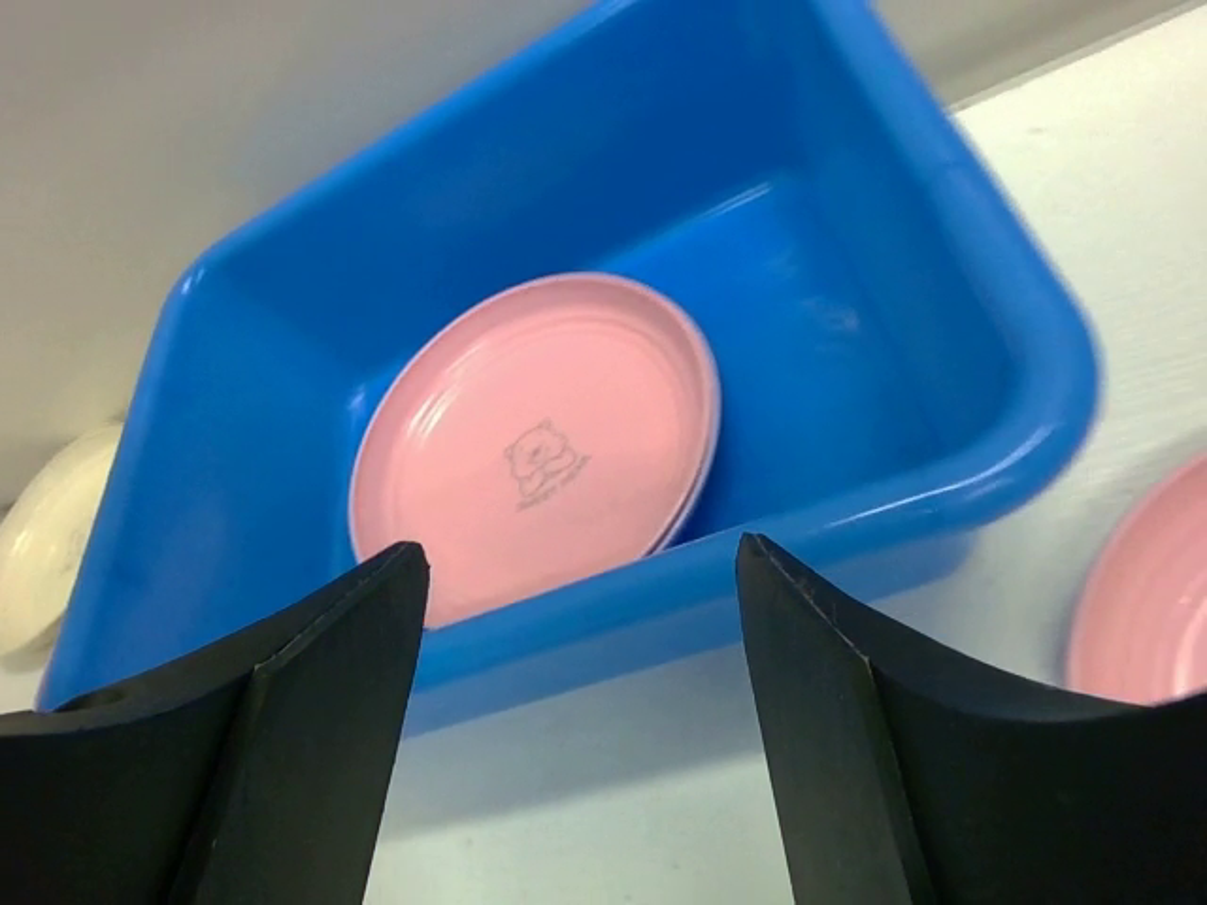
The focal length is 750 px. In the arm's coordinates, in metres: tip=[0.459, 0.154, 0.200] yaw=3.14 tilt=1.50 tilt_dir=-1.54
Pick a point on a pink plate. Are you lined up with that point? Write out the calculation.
Pink plate: pixel (538, 442)
Spot straight below the gripper: (818, 749)
Error right in the image ~ -0.109 m
Error up in the image ~ 0.159 m
Image right, in the arm's axes = (cos(yaw), sin(yaw)) = (cos(3.14), sin(3.14)) = (-1.000, 0.002)
Image up, in the arm's axes = (-sin(yaw), cos(yaw)) = (-0.002, -1.000)
Move = error right * image right + error up * image up = -0.109 * (-1.000, 0.002) + 0.159 * (-0.002, -1.000) = (0.109, -0.159) m
Goal = tip + move = (0.459, 0.154) + (0.109, -0.159) = (0.568, -0.005) m
Length of the move = sqrt(0.109**2 + (-0.159)**2) = 0.193 m
Lined up (within 0.02 m)? 0.193 >= 0.02, so no
